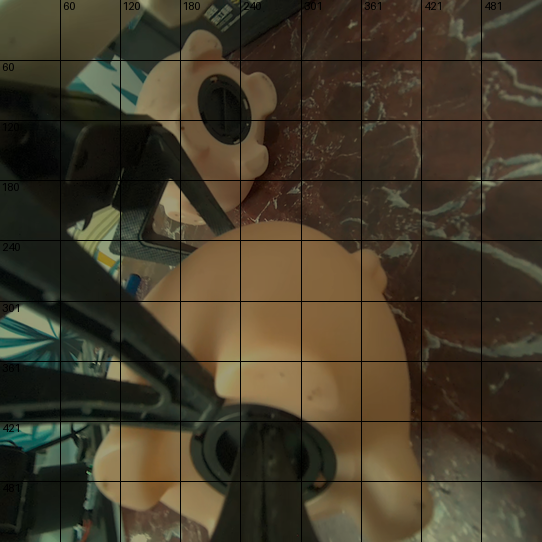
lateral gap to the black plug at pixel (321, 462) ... 1.6 cm to the right
